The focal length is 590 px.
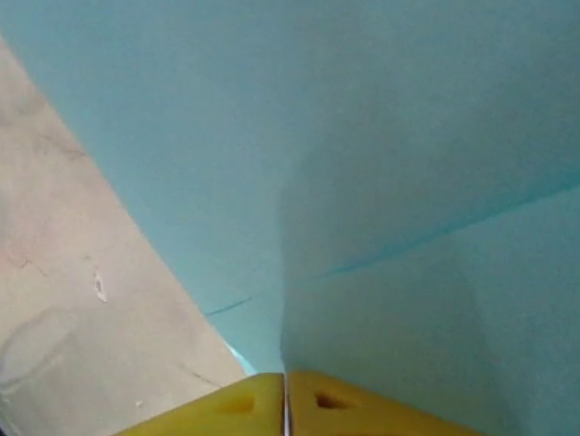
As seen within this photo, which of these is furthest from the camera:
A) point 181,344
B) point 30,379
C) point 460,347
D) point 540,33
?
point 30,379

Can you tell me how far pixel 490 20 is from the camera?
0.047 meters

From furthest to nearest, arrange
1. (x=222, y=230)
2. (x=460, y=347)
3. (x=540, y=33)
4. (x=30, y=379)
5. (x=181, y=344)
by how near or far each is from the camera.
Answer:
(x=30, y=379)
(x=181, y=344)
(x=222, y=230)
(x=460, y=347)
(x=540, y=33)

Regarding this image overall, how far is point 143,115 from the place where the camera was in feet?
0.311

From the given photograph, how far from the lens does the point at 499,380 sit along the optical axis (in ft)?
0.214

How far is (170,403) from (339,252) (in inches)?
3.24

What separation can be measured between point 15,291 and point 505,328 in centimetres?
18.3

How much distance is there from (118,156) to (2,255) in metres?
0.114

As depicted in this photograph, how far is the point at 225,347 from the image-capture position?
0.107 meters

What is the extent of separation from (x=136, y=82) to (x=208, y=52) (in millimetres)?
21

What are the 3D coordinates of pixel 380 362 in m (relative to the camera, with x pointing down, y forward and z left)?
(0.019, 0.078, -0.012)

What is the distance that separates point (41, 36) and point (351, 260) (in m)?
0.076

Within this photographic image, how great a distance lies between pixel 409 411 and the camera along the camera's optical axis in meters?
0.077

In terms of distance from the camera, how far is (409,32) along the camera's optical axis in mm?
53

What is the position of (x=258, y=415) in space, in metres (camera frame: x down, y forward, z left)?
(0.025, 0.077, 0.004)

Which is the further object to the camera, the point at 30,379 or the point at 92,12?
the point at 30,379

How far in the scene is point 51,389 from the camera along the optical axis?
0.224 metres

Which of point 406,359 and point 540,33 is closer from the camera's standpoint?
point 540,33

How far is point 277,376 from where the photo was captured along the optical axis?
0.088 meters

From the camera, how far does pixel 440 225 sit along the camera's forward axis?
0.202 ft

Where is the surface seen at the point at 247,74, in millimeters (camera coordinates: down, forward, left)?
(-18, 72, 5)

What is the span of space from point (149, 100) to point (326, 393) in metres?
0.051

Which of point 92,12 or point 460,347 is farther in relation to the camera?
point 92,12
